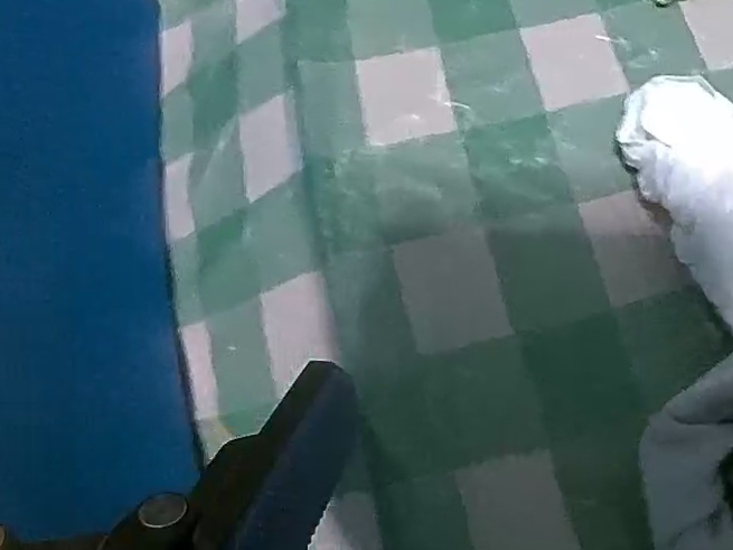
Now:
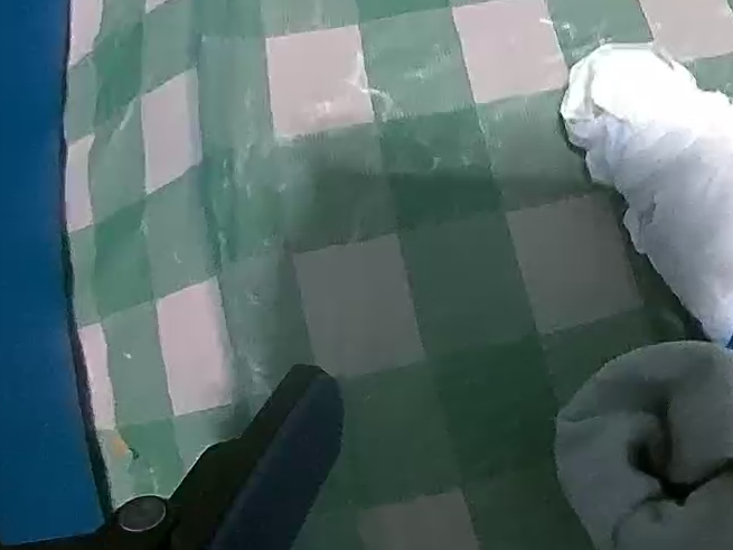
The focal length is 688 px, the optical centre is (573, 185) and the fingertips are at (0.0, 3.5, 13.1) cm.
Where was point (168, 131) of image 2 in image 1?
[267, 146]
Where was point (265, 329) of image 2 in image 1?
[367, 314]
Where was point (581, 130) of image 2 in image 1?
[634, 153]
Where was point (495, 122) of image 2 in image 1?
[564, 127]
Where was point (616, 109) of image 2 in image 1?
[662, 135]
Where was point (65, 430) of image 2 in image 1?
[170, 420]
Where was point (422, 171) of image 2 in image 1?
[503, 171]
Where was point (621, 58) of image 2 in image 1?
[668, 89]
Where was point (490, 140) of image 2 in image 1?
[561, 142]
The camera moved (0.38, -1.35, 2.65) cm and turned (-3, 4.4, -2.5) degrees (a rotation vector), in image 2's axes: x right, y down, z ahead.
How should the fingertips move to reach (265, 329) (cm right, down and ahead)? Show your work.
Match in image 1: (367, 314)
Lens distortion: too large to triangulate
Estimated depth: about 16.5 cm
Right of the camera: about -8.1 cm
Down from the camera: about 3.8 cm
From the fingertips = (right, down, depth) - fingertips = (-8.1, 3.8, 16.5) - (0.0, 3.5, 13.1) = (-8.1, 0.3, 3.4) cm
Would the fingertips close on that exact spot? no
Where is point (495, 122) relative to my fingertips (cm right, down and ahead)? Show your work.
Match in image 1: (564, 127)
Lens distortion: small
With the camera's turn undone = (564, 127) rotated by (3, -4.4, 2.5) degrees = (514, 89)
Shift in y = 89 - 122 = -33 px
Pixels from centre = 89 - 185 = -96 px
Depth = (focal length * move down - pixels from centre * move ahead) / shift = (688 * (-1.35) - (-96) * 2.65) / (-33) = (-928.8 - (-254.4)) / (-33) = -674.4 / (-33) = 20.4 cm
Right of the camera = (x - centre x) * depth / focal length = (495 - 573) * 20.4 / 688 = -2.3 cm
Down from the camera = (y - centre y) * depth / focal length = (122 - 185) * 20.4 / 688 = -1.9 cm
From the fingertips = (right, down, depth) - fingertips = (-2.3, -1.9, 20.4) - (0.0, 3.5, 13.1) = (-2.3, -5.4, 7.3) cm
Would the fingertips close on that exact spot? no
